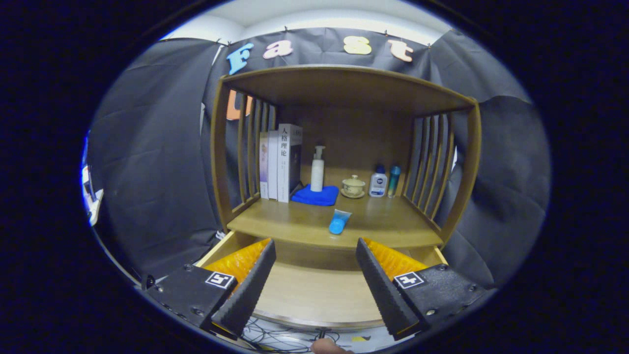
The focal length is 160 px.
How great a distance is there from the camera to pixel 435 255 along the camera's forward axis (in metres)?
0.253

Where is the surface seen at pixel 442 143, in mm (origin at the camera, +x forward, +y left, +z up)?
(329, -347, 117)

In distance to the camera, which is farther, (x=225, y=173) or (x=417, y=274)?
(x=225, y=173)

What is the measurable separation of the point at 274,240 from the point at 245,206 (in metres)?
0.167

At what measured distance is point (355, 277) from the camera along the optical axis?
0.999 ft

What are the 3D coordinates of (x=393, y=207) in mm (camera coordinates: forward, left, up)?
(481, -251, -104)

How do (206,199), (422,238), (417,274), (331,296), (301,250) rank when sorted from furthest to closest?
(206,199) → (301,250) → (422,238) → (331,296) → (417,274)

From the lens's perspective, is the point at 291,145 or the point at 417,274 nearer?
the point at 417,274

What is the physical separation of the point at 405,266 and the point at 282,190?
1.421 feet

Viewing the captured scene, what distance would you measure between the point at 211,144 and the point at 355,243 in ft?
1.213

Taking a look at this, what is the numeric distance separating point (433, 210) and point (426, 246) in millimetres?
132

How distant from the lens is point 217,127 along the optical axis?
248mm

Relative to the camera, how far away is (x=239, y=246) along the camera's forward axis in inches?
13.27

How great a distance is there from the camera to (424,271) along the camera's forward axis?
6.2 cm

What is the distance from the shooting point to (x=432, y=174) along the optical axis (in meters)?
0.372

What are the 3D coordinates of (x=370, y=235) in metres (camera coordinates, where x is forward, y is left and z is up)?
(0.325, -0.116, -0.143)

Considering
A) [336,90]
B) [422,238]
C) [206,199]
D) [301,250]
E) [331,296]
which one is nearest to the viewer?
[331,296]

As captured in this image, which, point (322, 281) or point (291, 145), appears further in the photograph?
point (291, 145)

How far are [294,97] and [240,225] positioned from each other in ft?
1.456

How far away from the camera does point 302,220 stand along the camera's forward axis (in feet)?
1.254

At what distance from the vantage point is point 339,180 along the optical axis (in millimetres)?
615

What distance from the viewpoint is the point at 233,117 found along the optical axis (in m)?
0.891

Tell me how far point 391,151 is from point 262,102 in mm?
503
